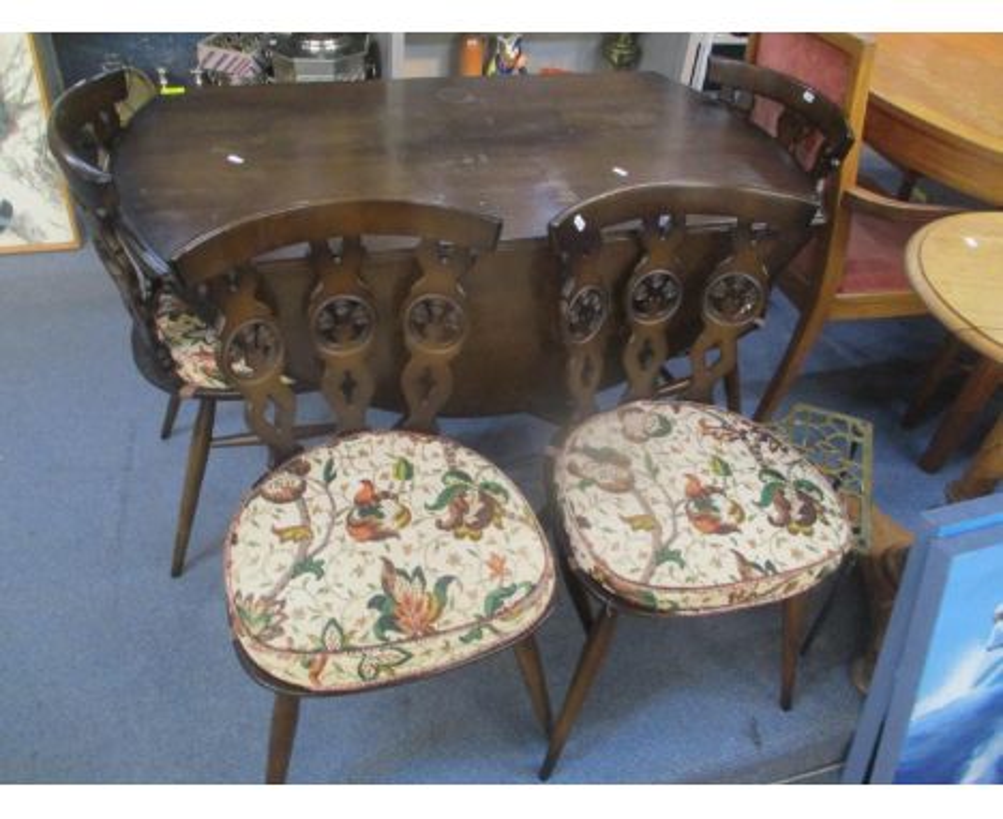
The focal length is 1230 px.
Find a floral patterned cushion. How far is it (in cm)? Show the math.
Location: (384, 564)
Opposite edges: (230, 586), (543, 539)
Span in pixels = sqrt((543 - 230)**2 + (586 - 539)**2) = 317 px
True span ~ 41.7 cm
Depth = focal length * true span / span in pixels = 1230 * 41.7 / 317 = 161.8 cm
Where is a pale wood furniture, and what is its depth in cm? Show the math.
Location: (851, 206)
Opposite edges: (774, 408), (834, 35)
Span in pixels = sqrt((834 - 774)**2 + (408 - 35)**2) = 378 px
True span ~ 68.6 cm
Depth = focal length * true span / span in pixels = 1230 * 68.6 / 378 = 223.2 cm
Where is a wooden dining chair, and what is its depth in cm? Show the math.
Location: (665, 442)
Opposite edges: (549, 772), (669, 185)
Span in pixels = sqrt((669 - 549)**2 + (772 - 185)**2) = 599 px
True span ~ 85.7 cm
Depth = focal length * true span / span in pixels = 1230 * 85.7 / 599 = 176.0 cm
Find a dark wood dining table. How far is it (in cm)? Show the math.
Location: (440, 164)
Opposite edges: (112, 164), (813, 189)
Span in pixels = sqrt((813 - 112)**2 + (189 - 164)**2) = 701 px
True span ~ 114.7 cm
Depth = focal length * true span / span in pixels = 1230 * 114.7 / 701 = 201.3 cm
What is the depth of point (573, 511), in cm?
172.0
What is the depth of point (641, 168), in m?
2.010
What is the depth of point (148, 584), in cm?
205.4
